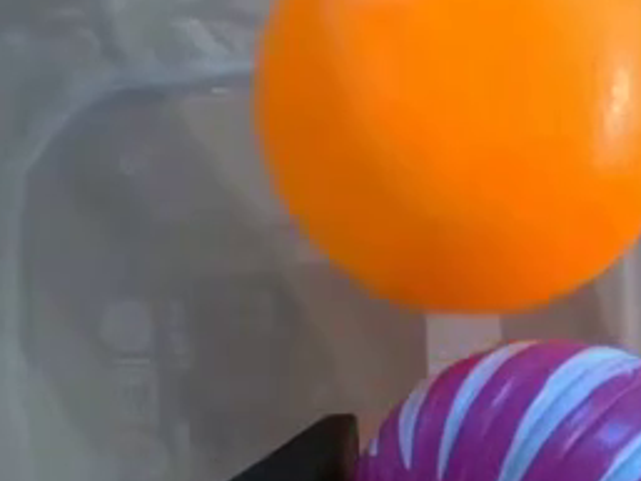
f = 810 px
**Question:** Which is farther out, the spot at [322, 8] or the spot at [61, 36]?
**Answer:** The spot at [61, 36].

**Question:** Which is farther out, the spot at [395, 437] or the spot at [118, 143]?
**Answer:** The spot at [118, 143].

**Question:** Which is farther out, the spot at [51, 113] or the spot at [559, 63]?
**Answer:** The spot at [51, 113].

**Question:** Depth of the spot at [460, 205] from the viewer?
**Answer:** 86 millimetres.

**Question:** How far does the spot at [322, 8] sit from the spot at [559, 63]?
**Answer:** 25 millimetres.

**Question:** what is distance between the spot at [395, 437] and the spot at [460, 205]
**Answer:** 25 millimetres.

